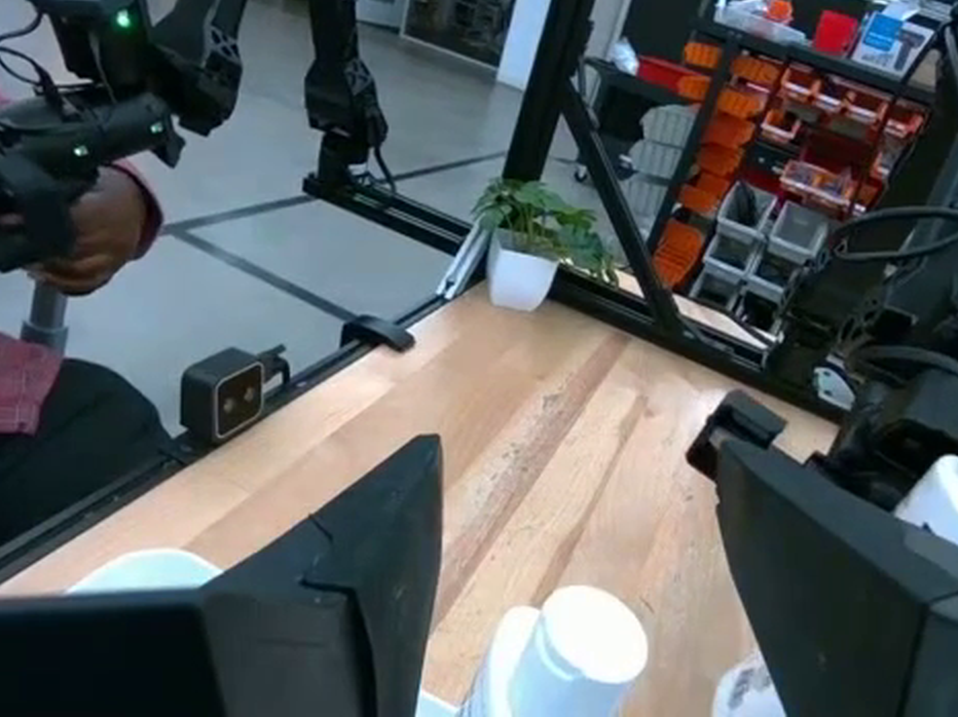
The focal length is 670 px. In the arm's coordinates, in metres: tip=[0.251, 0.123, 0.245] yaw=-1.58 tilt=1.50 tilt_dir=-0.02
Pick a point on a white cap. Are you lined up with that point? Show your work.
White cap: at (586, 652)
Spot straight below the gripper: below the picture
Offset right in the picture ≈ 0.019 m
Offset up in the picture ≈ 0.017 m
Picture right, in the arm's axes = (cos(yaw), sin(yaw)) = (cos(-1.58), sin(-1.58)) = (-0.009, -1.000)
Picture up, in the arm's axes = (-sin(yaw), cos(yaw)) = (1.000, -0.009)
Move = offset right × picture right + offset up × picture up = 0.019 × (-0.009, -1.000) + 0.017 × (1.000, -0.009) = (0.017, -0.019) m
Goal = tip + move = (0.251, 0.123) + (0.017, -0.019) = (0.268, 0.104) m
Distance to move = √(0.017² + (-0.019)²) = 0.025 m
Lined up (within 0.02 m)? 0.025 ≥ 0.02, so no
